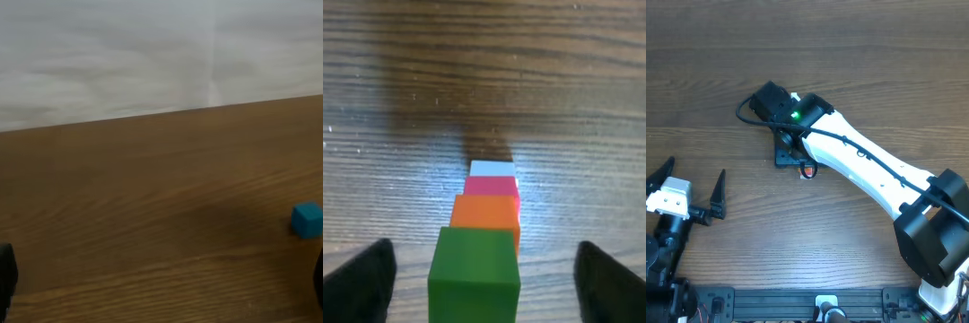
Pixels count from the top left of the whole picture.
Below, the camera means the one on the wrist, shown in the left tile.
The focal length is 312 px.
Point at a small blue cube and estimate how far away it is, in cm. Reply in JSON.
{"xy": [307, 220], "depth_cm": 33.0}
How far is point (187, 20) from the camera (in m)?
0.580
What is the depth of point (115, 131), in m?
0.586
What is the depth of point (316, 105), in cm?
67.1
